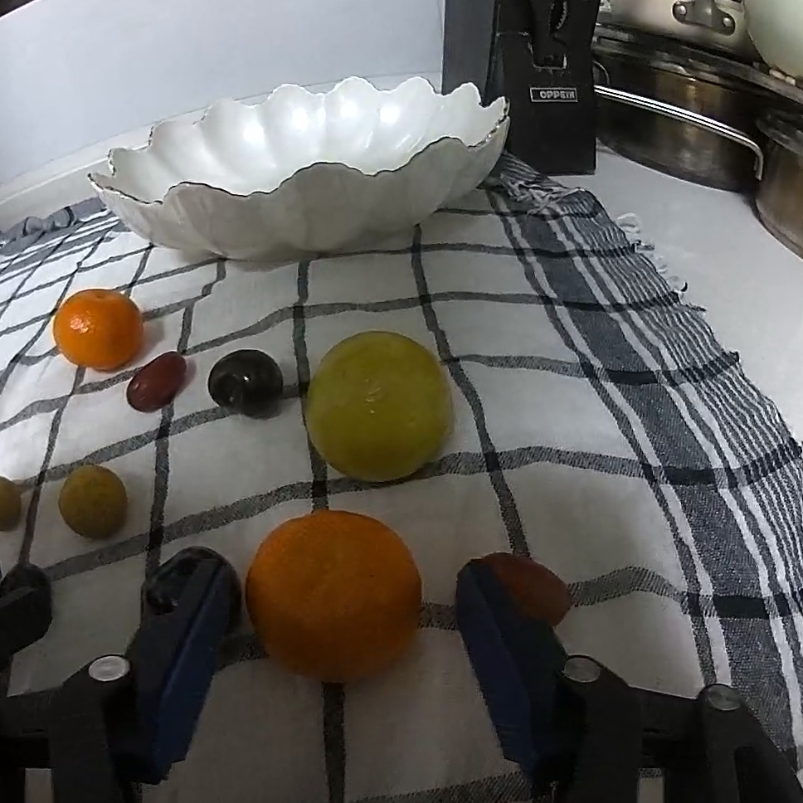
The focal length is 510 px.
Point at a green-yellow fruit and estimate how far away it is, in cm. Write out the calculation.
Position in the image: (380, 401)
Endpoints: (363, 333), (392, 480)
Span in pixels = √((392 − 363)² + (480 − 333)²) = 150 px
Actual span ≈ 4.7 cm
Depth = focal length × actual span / span in pixels = 510 × 4.7 / 150 = 16.0 cm
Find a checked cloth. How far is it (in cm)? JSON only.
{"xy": [615, 450], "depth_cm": 16.6}
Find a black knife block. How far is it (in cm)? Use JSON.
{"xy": [518, 53], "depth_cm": 28.4}
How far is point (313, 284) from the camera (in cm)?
26.0
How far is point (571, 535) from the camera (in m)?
0.147
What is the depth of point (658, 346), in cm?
19.6
